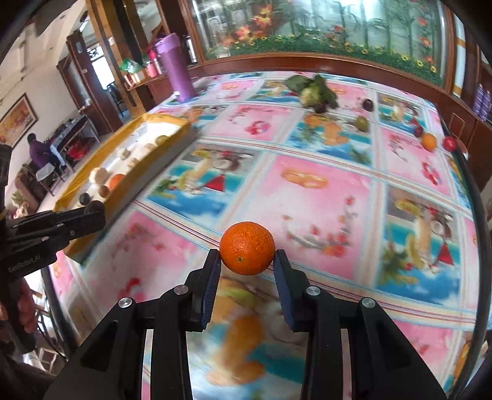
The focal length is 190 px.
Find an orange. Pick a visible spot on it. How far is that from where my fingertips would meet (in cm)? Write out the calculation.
Where the fingertips would meet: at (246, 257), depth ≈ 12.9 cm
Orange: at (246, 248), depth ≈ 11.0 cm
Forward = object depth - fingertip depth = 11.0 - 12.9 = -1.9 cm
Right of the fingertips ≈ 0.0 cm
Down from the fingertips ≈ -1.1 cm
Straight-line distance = √(forward² + right² + down²) = √((-1.9)² + 0.0² + (-1.1)²) = 2.2 cm
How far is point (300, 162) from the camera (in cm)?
22.4
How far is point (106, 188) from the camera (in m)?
0.263
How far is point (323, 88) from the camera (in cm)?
27.8
